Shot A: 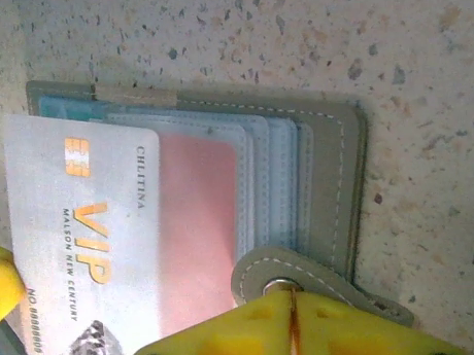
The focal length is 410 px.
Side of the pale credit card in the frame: left.
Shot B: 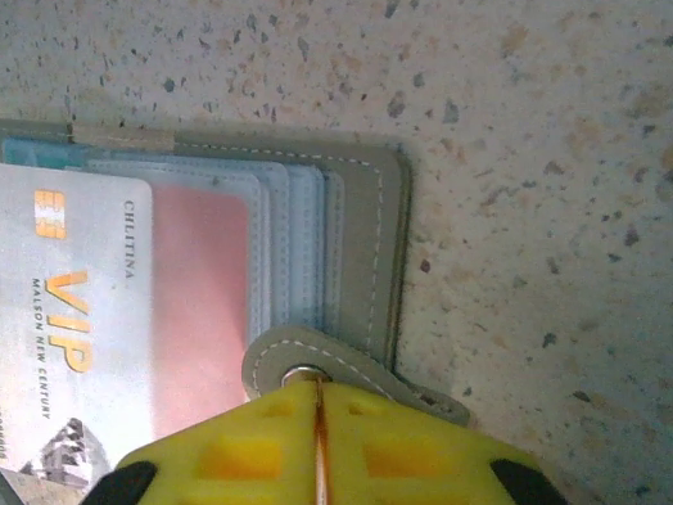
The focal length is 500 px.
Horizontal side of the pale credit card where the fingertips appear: right
